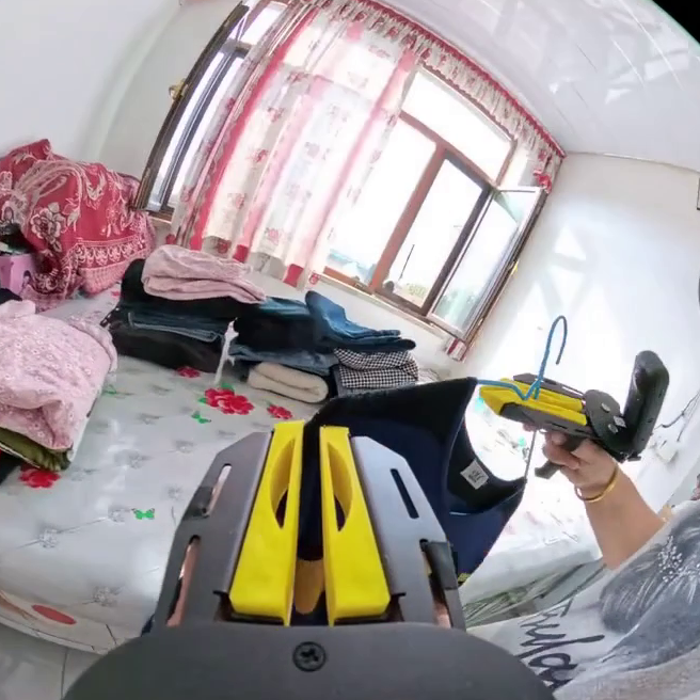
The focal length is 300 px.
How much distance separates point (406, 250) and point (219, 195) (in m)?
1.977

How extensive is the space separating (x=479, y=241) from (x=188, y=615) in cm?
382.8

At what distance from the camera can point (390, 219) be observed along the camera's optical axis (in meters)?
3.125

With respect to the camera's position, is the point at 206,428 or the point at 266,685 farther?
the point at 206,428

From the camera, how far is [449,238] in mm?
3350

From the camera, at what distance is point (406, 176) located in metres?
2.964

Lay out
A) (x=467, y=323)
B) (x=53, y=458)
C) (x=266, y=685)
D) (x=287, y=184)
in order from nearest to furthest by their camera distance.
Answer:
(x=266, y=685) → (x=53, y=458) → (x=287, y=184) → (x=467, y=323)

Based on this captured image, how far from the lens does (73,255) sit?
44.46 inches

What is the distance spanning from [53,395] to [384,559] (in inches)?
26.06

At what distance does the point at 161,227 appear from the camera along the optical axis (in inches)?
85.41

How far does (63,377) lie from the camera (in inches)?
17.41

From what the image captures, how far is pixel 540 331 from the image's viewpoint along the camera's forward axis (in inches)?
105.89

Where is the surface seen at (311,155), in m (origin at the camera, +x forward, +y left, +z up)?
(2.352, 0.281, 1.695)

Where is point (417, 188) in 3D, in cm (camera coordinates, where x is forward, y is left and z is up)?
(304.5, -74.1, 175.6)

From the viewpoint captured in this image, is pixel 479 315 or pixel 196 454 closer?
pixel 196 454

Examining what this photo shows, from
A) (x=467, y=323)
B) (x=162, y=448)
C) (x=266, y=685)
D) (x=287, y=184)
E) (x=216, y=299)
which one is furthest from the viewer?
(x=467, y=323)

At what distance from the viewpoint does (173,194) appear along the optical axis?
2.283 meters

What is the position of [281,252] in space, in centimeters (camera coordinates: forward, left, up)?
(259.5, 58.3, 88.1)

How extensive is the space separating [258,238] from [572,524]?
128.50 inches

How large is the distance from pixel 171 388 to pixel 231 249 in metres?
1.840

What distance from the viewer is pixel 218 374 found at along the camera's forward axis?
3.904ft

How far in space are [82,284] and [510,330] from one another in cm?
357.7
